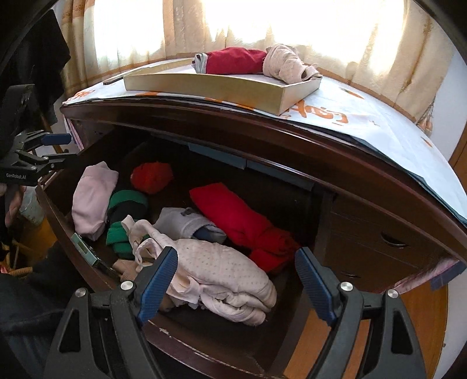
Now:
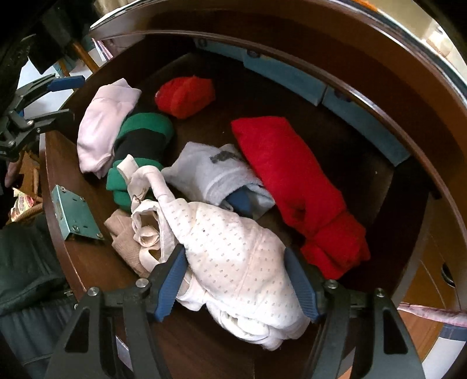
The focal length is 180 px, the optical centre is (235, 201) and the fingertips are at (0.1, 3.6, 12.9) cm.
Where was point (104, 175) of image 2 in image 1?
[97, 238]
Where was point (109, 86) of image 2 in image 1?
[94, 167]
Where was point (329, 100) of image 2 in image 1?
[252, 165]
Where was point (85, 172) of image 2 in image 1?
[82, 234]
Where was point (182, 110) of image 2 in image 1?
[153, 187]
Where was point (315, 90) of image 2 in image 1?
[240, 160]
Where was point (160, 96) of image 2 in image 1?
[134, 177]
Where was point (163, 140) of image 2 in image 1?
[144, 209]
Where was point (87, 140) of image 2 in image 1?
[82, 208]
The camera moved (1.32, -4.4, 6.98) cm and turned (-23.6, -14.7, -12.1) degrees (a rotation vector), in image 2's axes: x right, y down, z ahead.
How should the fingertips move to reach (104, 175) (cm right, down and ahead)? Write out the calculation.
In image 1: (97, 238)
Lens distortion: too large to triangulate
Estimated depth ≈ 16.4 cm
Right of the camera ≈ -15.1 cm
Down from the camera ≈ -2.9 cm
Offset = (right, down, depth) - fingertips = (-15.1, -2.9, 16.4) - (0.1, 3.6, 12.9) = (-15.2, -6.5, 3.5) cm
Would closing now pinch that exact spot? no
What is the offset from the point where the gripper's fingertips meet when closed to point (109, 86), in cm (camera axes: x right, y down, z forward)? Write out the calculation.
In image 1: (94, 167)
Lens distortion: too large to triangulate
Estimated depth ≈ 14.5 cm
Right of the camera ≈ -15.5 cm
Down from the camera ≈ -14.1 cm
Offset = (right, down, depth) - fingertips = (-15.5, -14.1, 14.5) - (0.1, 3.6, 12.9) = (-15.6, -17.7, 1.6) cm
Would closing now pinch that exact spot? no
